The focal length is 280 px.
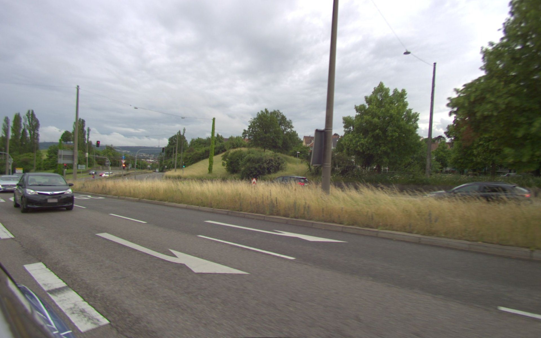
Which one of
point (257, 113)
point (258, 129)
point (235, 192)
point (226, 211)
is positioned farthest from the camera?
point (258, 129)

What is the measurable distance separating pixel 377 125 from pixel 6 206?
28.5 meters

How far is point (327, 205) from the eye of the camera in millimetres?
9881

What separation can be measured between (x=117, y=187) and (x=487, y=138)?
29571 mm

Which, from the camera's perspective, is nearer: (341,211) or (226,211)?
(341,211)

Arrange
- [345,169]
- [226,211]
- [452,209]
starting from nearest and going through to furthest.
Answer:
[452,209], [226,211], [345,169]

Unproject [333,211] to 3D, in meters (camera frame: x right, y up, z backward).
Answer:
(2.16, -1.34, -9.03)

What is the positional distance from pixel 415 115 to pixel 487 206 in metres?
24.1

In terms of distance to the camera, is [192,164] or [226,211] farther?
[192,164]

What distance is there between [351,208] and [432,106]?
2469 centimetres

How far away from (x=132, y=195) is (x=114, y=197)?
1.75 m

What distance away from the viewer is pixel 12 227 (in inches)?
308

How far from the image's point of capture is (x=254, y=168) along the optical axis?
4074cm

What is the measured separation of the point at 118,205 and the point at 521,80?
15.8 m

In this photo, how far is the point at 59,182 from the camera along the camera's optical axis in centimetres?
1316

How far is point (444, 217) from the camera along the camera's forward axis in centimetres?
757

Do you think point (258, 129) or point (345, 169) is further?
point (258, 129)

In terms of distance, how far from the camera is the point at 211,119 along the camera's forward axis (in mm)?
51243

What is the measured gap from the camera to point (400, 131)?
28.1 meters

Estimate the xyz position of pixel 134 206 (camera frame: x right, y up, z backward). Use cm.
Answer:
(-641, -181, -1366)

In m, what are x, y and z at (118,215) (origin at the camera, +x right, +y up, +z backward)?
(-5.52, -1.70, -10.50)

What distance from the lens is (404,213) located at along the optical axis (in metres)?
8.28

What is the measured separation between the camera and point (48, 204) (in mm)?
11996
